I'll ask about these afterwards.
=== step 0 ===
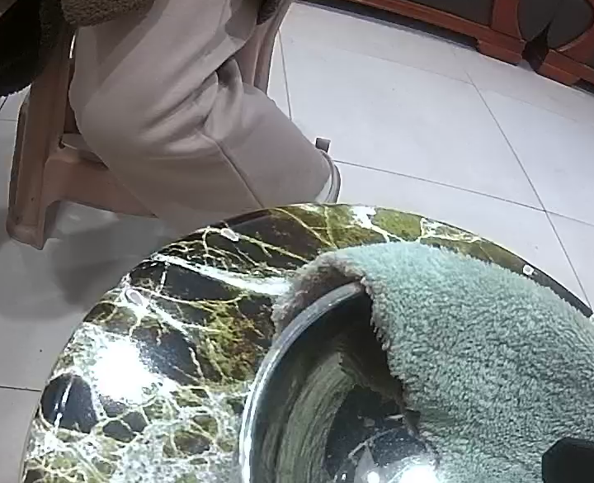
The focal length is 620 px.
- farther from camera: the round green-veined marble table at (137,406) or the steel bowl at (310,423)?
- That's the round green-veined marble table.
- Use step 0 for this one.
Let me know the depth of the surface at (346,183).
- It's about 49.6 inches away.
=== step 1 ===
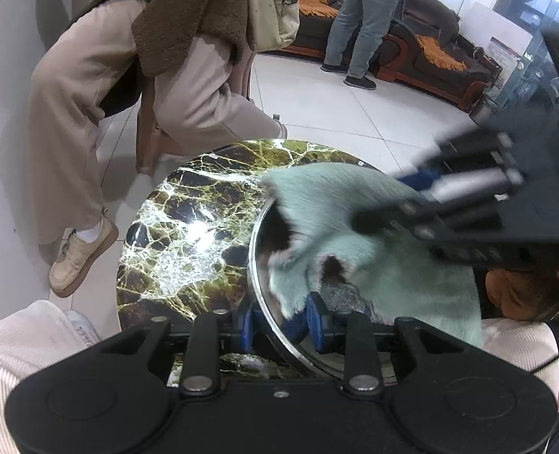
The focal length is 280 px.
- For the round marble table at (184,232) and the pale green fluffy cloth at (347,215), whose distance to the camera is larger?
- The round marble table, I'd say.
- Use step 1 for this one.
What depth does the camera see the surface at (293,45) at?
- Roughly 57.3 inches.
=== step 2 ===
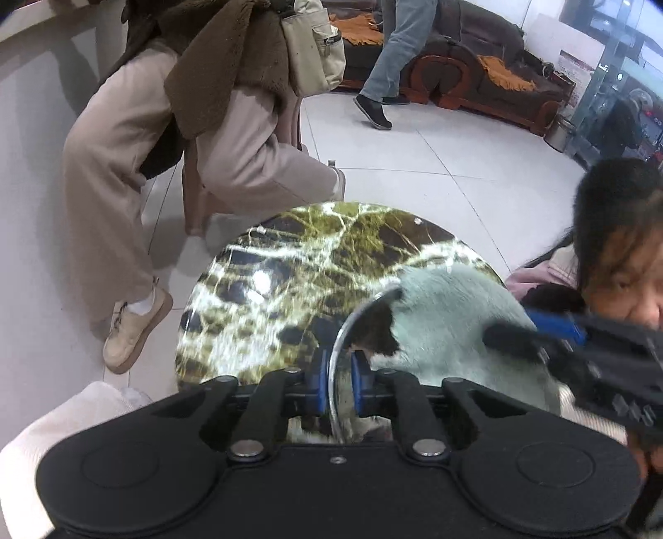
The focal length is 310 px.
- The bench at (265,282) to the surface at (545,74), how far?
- Best guess: 105.5 inches.
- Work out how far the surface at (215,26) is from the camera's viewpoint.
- Maybe 13.4 inches.
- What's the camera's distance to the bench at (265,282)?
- The camera is 9.3 inches from the bench at (265,282).
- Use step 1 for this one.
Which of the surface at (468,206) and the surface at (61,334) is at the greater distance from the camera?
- The surface at (61,334) is further away.
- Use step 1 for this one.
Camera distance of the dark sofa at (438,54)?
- Approximately 59.8 inches.
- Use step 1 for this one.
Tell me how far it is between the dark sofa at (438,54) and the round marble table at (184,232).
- Around 86.8 inches, point to point.
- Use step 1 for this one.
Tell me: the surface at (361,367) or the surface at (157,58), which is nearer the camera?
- Closer: the surface at (361,367)
